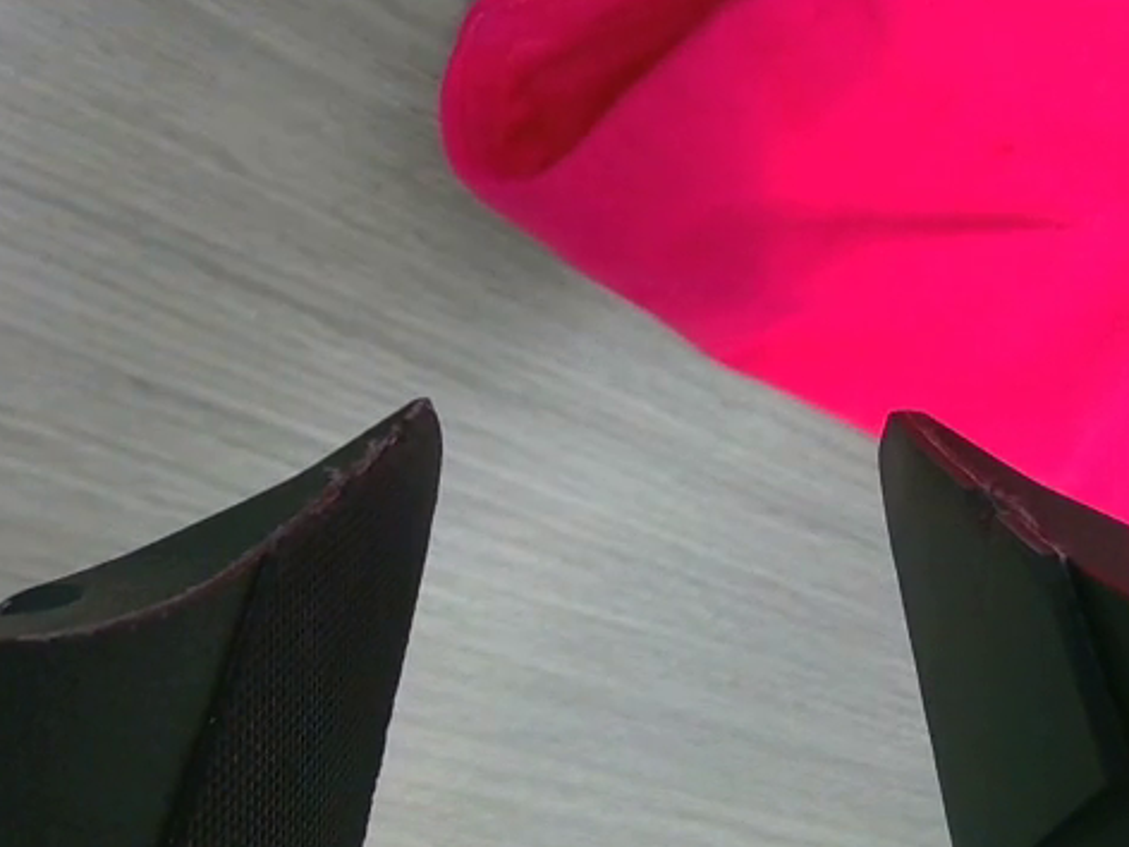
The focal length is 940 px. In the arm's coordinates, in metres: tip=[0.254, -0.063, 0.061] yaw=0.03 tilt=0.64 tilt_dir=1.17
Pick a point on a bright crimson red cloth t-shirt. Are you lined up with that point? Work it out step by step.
Bright crimson red cloth t-shirt: at (986, 84)
Where the gripper would land if lowered vertically: (597, 338)
Offset right in the image: about 0.084 m
Offset up in the image: about 0.051 m
Image right, in the arm's axes = (cos(yaw), sin(yaw)) = (cos(0.03), sin(0.03)) = (1.000, 0.030)
Image up, in the arm's axes = (-sin(yaw), cos(yaw)) = (-0.030, 1.000)
Move = offset right * image right + offset up * image up = 0.084 * (1.000, 0.030) + 0.051 * (-0.030, 1.000) = (0.082, 0.054) m
Goal = tip + move = (0.254, -0.063) + (0.082, 0.054) = (0.336, -0.009) m
Length of the move = sqrt(0.082^2 + 0.054^2) = 0.098 m
Lined up (within 0.02 m)? 0.098 >= 0.02, so no
